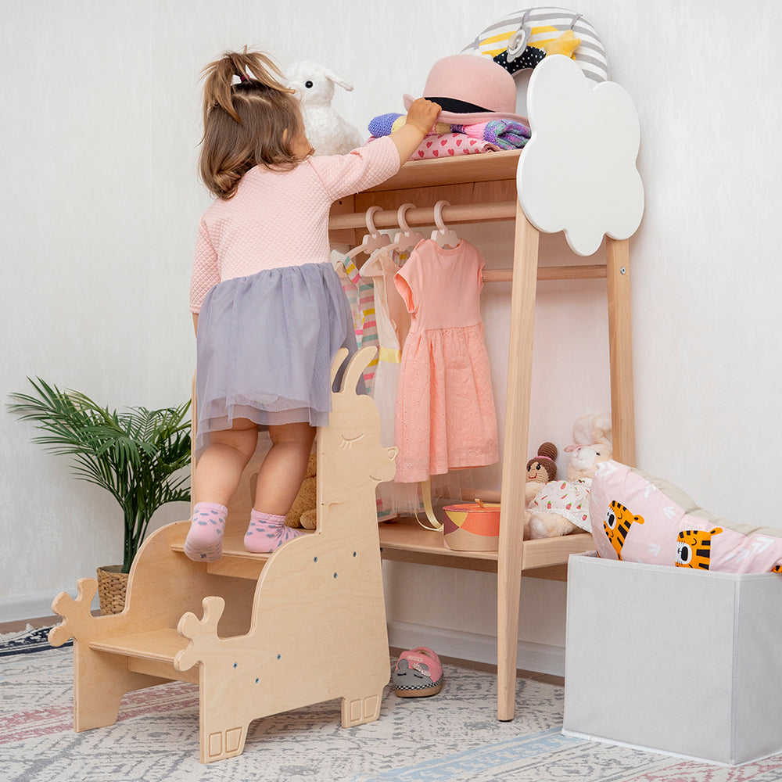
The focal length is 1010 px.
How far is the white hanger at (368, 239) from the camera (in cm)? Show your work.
Edge pixels: (376, 206), (353, 257)
Real span ≈ 13.5 cm
Span in the image = √((376 - 353)² + (257 - 206)²) = 56 px
Distance from the camera = focal length × real span / span in the image = 1010 × 13.5 / 56 = 243.5 cm
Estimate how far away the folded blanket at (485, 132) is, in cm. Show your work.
Edge pixels: (368, 126), (530, 136)
Real span ≈ 33.1 cm
Span in the image = √((530 - 368)² + (136 - 126)²) = 162 px
Distance from the camera = focal length × real span / span in the image = 1010 × 33.1 / 162 = 206.4 cm
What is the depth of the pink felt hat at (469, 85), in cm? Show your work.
Edge pixels: (423, 90), (515, 89)
Real span ≈ 19.8 cm
Span in the image = √((515 - 423)² + (90 - 89)²) = 92 px
Distance from the camera = focal length × real span / span in the image = 1010 × 19.8 / 92 = 217.4 cm
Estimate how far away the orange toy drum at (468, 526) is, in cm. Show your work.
Edge pixels: (443, 526), (499, 526)
Real span ≈ 11.3 cm
Span in the image = 499 - 443 = 56 px
Distance from the camera = focal length × real span / span in the image = 1010 × 11.3 / 56 = 203.8 cm
